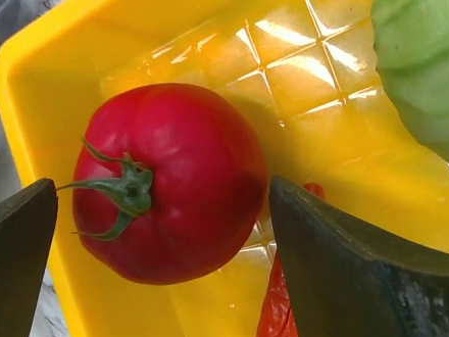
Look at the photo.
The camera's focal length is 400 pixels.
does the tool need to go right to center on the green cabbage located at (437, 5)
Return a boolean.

True

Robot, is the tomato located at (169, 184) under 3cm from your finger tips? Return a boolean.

True

